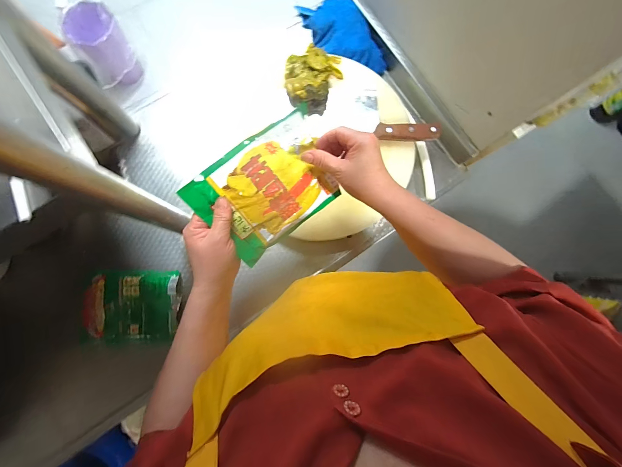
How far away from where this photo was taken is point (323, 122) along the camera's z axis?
544 mm

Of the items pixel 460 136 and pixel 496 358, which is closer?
pixel 496 358

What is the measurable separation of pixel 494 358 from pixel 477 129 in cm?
47.3

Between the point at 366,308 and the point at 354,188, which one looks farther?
the point at 354,188

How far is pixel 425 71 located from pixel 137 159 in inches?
23.95

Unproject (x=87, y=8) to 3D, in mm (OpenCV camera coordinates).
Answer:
(-986, -994, 1226)

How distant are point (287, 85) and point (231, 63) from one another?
1887mm

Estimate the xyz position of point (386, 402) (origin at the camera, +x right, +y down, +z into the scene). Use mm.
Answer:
(53, 118, 194)

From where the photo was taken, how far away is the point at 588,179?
148.2cm

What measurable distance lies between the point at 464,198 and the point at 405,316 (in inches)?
68.27

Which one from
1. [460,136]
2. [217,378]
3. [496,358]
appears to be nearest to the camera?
[496,358]

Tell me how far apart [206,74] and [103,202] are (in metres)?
2.16

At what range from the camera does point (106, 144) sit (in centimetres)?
55.2

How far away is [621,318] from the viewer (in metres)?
1.00

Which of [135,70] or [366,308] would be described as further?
[135,70]

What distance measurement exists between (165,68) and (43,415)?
2071 millimetres

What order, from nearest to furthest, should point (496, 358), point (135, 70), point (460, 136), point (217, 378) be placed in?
1. point (496, 358)
2. point (217, 378)
3. point (460, 136)
4. point (135, 70)

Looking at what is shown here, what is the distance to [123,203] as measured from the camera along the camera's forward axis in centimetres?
30.2

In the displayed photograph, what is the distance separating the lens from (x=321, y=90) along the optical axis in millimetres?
519

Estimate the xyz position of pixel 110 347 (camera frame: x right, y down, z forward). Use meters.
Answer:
(-0.372, 0.211, 0.516)

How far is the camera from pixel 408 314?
24.1cm

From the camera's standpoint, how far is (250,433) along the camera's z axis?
0.20 m

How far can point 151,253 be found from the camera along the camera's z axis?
546 millimetres
